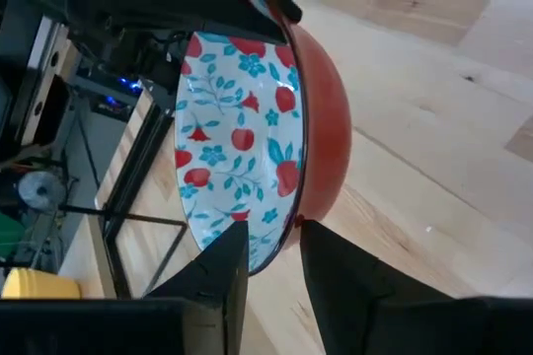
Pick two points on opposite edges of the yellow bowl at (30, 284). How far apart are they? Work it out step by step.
Physical span ≈ 7.2 cm
Opposite edges: (5, 283), (76, 283)
Span in pixels = 76 - 5 = 71 px
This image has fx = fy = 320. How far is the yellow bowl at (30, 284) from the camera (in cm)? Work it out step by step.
Depth = focal length * physical span / span in pixels = 320 * 7.2 / 71 = 32.5 cm
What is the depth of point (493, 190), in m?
0.215
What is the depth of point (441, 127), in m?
0.247
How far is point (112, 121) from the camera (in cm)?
338.9
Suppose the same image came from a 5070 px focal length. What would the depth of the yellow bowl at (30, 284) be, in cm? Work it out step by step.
Depth = focal length * physical span / span in pixels = 5070 * 7.2 / 71 = 514.1 cm
